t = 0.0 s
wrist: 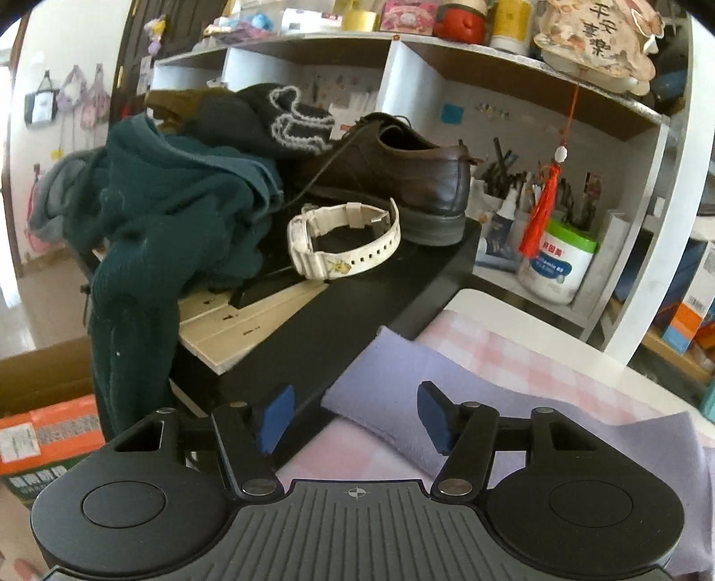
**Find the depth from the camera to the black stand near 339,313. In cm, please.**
22 centimetres

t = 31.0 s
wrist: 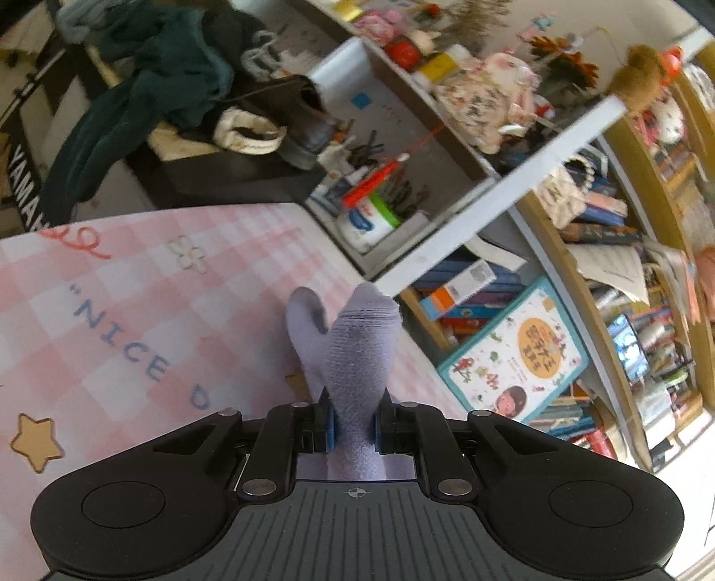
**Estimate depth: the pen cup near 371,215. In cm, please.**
61 centimetres

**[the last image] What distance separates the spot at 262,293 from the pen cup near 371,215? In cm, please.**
36 centimetres

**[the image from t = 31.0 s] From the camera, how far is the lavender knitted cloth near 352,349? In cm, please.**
13 centimetres

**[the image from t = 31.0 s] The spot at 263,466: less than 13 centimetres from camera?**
yes

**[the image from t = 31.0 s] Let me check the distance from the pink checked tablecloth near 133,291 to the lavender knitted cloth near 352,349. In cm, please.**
15 centimetres

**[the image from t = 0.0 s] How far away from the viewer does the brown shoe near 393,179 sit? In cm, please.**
28 centimetres

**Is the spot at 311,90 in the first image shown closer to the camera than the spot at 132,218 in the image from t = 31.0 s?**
no

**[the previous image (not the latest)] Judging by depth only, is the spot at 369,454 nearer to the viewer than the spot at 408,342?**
yes

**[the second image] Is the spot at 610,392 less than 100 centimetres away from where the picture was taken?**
yes

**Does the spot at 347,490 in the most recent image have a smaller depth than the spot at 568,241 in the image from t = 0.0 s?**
yes

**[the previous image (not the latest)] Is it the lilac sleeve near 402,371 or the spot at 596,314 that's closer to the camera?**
the lilac sleeve near 402,371

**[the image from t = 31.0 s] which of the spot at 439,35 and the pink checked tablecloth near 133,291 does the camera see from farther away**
the spot at 439,35

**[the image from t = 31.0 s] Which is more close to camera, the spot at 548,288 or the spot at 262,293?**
the spot at 262,293

